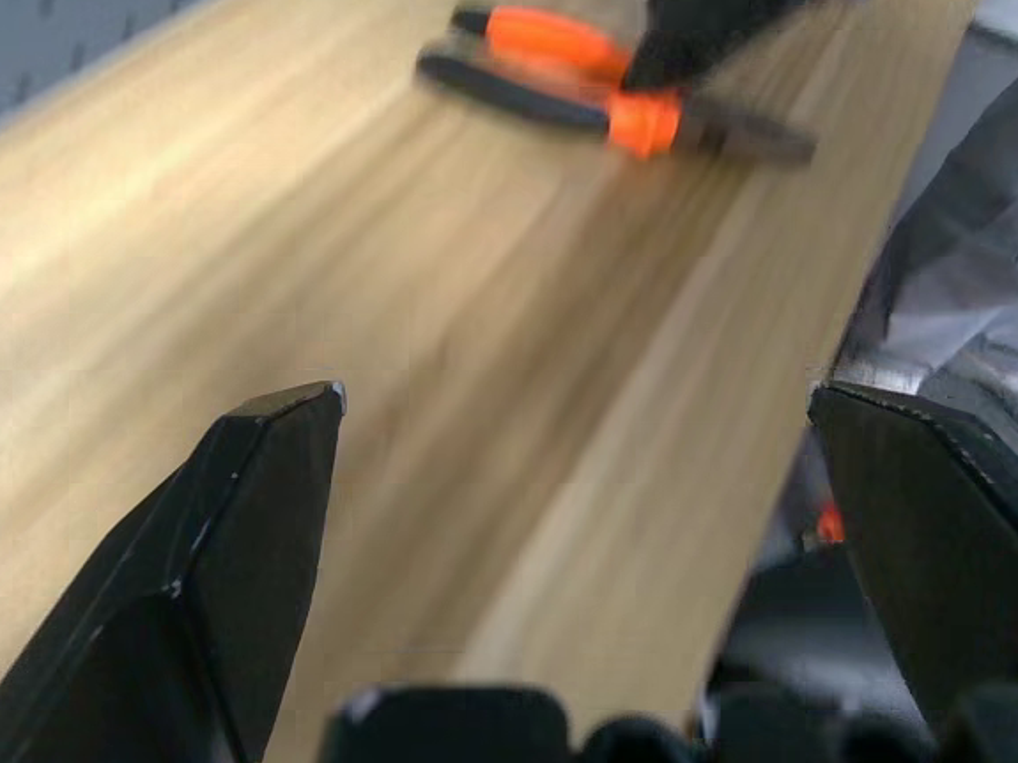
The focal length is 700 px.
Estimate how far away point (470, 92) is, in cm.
27.3
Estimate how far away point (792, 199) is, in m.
0.272
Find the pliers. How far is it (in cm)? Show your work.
Location: (532, 62)
Endpoints: (452, 35), (809, 156)
Size in the image = √((809 - 452)² + (156 - 35)²) = 377 px
Real size ≈ 15.7 cm
Distance = focal length × real size / size in the image = 700 × 15.7 / 377 = 29.2 cm
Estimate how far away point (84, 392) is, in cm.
19.6
